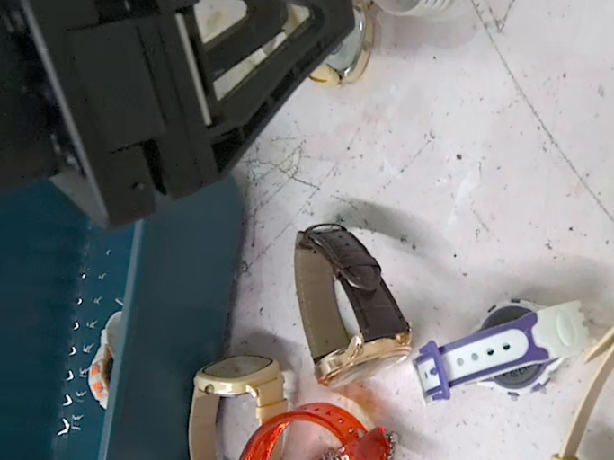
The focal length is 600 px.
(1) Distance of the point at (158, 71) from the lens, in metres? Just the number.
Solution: 0.166
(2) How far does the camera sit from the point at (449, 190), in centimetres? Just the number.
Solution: 24.8
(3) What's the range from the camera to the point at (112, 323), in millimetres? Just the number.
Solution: 381
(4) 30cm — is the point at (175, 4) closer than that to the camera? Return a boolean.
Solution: true
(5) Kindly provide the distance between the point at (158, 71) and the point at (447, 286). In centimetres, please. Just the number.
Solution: 13.5
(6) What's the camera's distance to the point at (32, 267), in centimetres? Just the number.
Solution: 40.9
